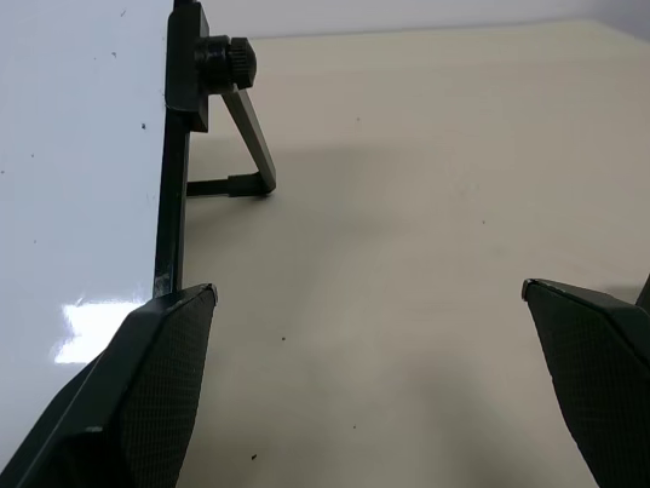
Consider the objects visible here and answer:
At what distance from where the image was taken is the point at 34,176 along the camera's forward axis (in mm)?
125

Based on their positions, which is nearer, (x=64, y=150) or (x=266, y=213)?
(x=64, y=150)

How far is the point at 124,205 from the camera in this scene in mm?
123

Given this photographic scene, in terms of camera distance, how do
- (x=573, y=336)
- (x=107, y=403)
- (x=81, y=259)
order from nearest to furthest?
(x=107, y=403)
(x=573, y=336)
(x=81, y=259)

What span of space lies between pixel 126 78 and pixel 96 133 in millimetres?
20

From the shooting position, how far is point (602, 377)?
2.95 inches

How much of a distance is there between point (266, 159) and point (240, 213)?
0.114 ft

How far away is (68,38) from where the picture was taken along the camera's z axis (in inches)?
5.54

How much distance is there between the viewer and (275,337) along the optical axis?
170 millimetres

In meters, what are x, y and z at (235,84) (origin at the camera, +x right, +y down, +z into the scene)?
(-0.026, -0.046, 0.139)

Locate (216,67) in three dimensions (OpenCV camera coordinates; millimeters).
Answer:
(-31, -50, 135)

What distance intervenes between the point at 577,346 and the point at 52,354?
0.111m

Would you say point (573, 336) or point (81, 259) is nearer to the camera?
point (573, 336)

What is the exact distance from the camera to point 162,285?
0.371ft

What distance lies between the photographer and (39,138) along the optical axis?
5.09 inches

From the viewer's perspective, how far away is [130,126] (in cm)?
13.2

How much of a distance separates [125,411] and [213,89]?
101 mm

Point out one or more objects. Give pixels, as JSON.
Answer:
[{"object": "black stand", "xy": [246, 138]}]
